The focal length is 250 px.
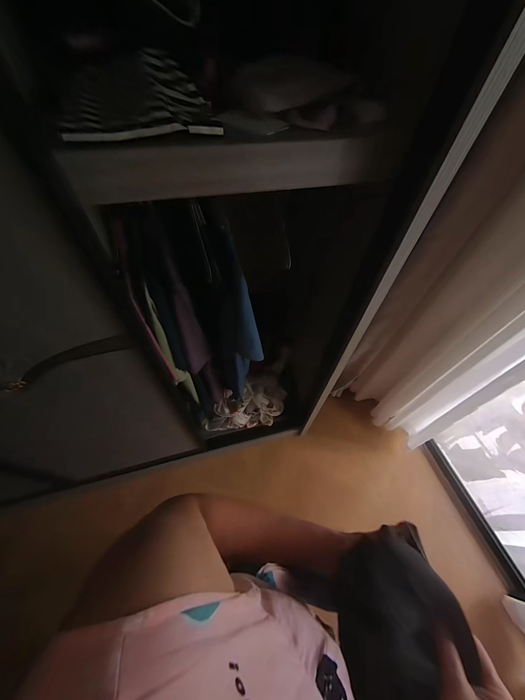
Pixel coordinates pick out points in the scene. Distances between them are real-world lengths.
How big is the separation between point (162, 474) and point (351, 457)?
3.009ft

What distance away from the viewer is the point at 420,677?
10.11 inches

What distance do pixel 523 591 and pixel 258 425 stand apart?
4.120 feet

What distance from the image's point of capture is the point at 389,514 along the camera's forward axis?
118.9cm

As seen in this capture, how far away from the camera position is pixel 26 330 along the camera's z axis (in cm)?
47.0

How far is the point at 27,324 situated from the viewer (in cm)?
46.7

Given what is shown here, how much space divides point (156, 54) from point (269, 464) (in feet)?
4.481

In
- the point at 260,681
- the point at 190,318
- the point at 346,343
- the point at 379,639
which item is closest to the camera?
the point at 260,681

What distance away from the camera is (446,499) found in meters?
1.213

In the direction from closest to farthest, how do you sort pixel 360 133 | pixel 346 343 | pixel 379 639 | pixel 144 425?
pixel 379 639 → pixel 360 133 → pixel 346 343 → pixel 144 425

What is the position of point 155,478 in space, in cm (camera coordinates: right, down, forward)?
(-49.6, 59.6, 116.7)

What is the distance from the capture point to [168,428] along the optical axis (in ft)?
3.674

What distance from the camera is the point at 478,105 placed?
0.308 m

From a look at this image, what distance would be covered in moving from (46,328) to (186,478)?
0.935 meters

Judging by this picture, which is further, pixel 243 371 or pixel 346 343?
pixel 243 371

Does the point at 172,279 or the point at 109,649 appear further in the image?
the point at 172,279

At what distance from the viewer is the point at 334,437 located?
1.291 metres

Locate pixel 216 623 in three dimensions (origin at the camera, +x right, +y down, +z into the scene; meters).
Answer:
(-0.028, 0.163, 0.151)

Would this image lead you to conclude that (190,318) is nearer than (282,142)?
No

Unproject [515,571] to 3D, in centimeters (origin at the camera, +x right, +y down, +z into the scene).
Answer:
(104.8, 91.8, 104.5)

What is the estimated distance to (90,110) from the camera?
333mm

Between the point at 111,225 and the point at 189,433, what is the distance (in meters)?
0.909

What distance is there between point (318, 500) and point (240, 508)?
1.024 metres
